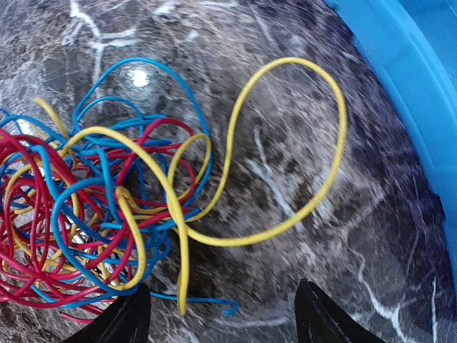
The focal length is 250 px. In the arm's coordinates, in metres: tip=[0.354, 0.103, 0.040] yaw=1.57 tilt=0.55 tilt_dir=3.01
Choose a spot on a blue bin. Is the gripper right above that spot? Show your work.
Blue bin: at (405, 38)
Spot straight below the gripper: (218, 275)
Offset right in the picture ~ 0.088 m
Offset up in the picture ~ 0.115 m
Picture right, in the arm's axes = (cos(yaw), sin(yaw)) = (cos(1.57), sin(1.57)) = (0.001, 1.000)
Picture up, in the arm's axes = (-sin(yaw), cos(yaw)) = (-1.000, 0.001)
Move = offset right * picture right + offset up * picture up = 0.088 * (0.001, 1.000) + 0.115 * (-1.000, 0.001) = (-0.115, 0.088) m
Goal = tip + move = (0.354, 0.103) + (-0.115, 0.088) = (0.239, 0.191) m
Length of the move = sqrt((-0.115)**2 + 0.088**2) = 0.145 m
Lined up (within 0.02 m)? 0.145 >= 0.02, so no
